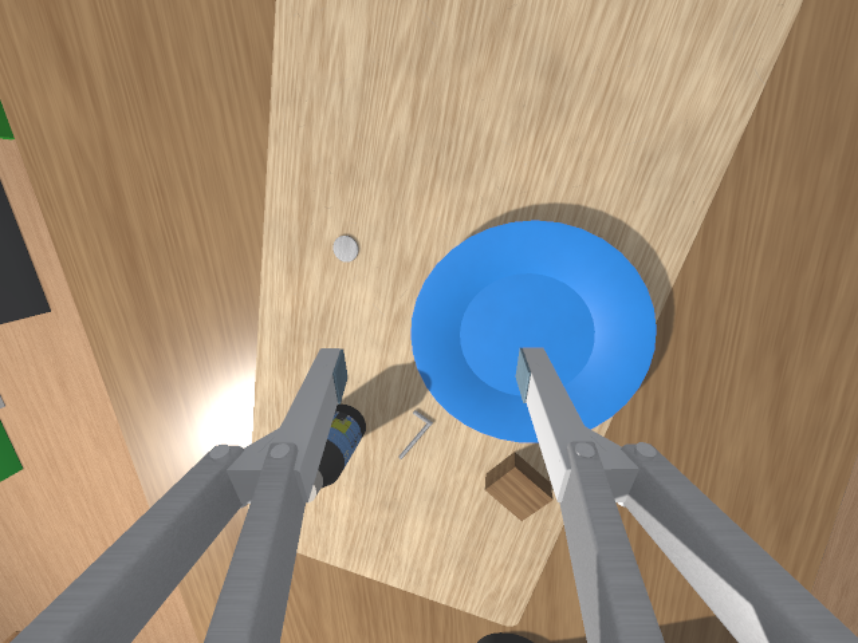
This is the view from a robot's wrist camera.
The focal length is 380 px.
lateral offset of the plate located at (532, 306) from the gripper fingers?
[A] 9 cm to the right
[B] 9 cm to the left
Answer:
A
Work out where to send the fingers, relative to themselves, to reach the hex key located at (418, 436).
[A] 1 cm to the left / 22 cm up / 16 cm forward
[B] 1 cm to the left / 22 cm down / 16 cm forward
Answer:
B
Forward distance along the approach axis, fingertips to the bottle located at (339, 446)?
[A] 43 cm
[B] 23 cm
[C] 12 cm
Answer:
C
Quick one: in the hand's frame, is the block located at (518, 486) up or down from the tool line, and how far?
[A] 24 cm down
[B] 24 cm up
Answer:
A
